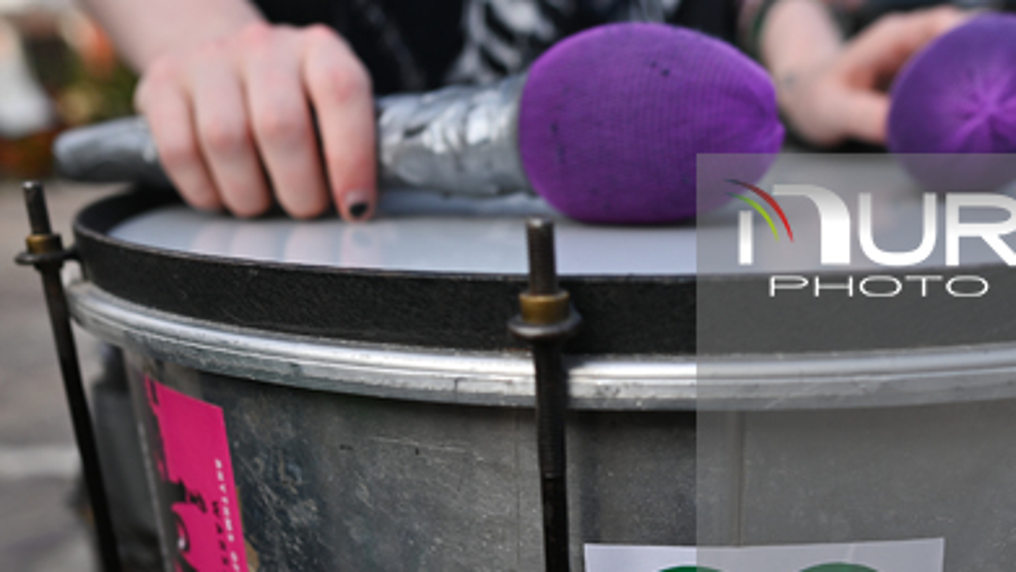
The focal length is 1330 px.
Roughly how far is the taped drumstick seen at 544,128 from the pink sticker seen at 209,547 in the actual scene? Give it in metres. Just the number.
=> 0.202
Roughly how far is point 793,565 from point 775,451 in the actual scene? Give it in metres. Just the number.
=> 0.039
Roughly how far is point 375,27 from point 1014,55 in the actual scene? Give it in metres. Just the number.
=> 0.341
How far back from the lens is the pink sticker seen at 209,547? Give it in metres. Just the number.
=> 0.502
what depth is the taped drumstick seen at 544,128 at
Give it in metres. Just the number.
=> 0.476
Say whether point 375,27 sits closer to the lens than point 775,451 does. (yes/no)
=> no
